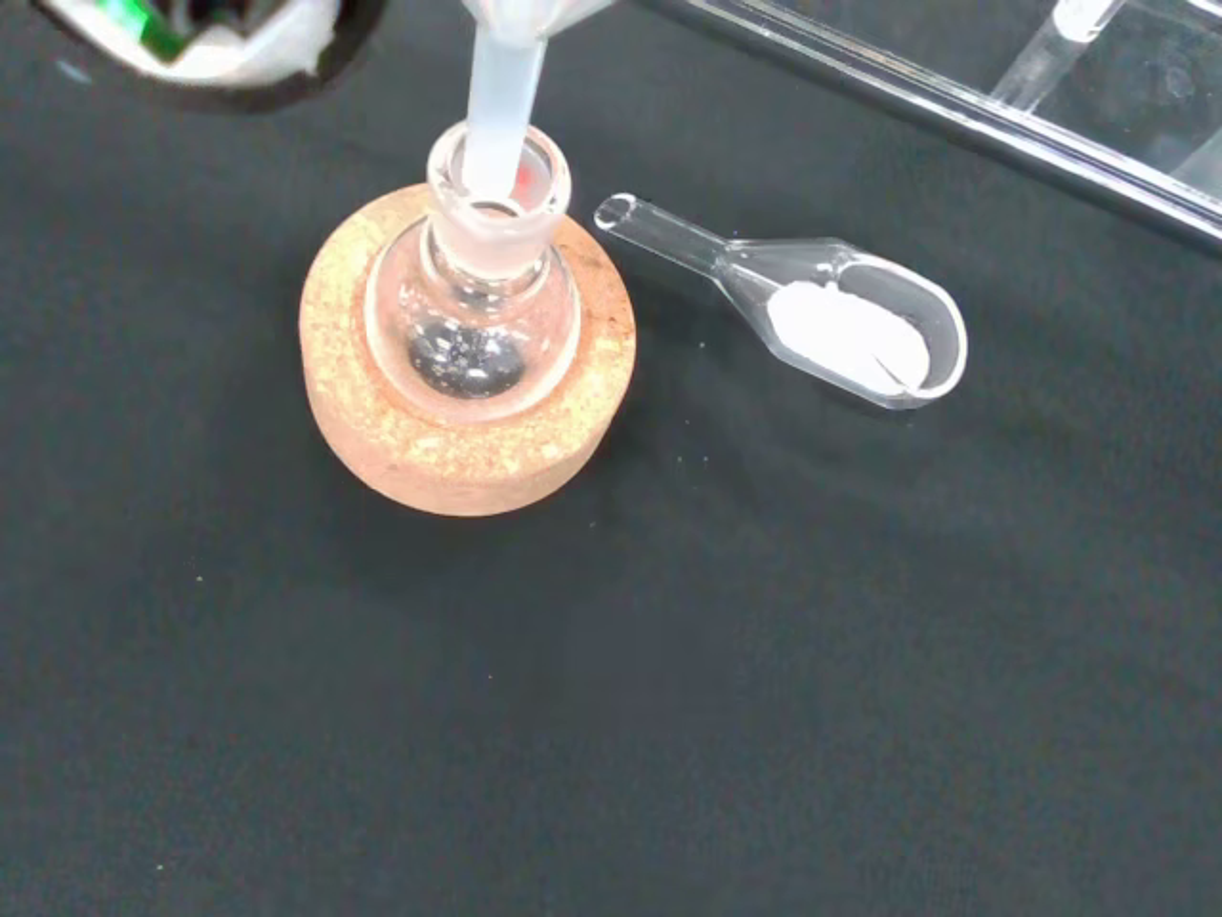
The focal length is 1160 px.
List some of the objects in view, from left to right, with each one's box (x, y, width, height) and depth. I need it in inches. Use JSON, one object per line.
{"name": "round glass flask", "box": [365, 124, 215, 300], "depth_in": 9.9}
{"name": "glass scoop", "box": [594, 193, 372, 216], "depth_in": 12.5}
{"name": "white powder", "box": [768, 281, 162, 114], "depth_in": 12.5}

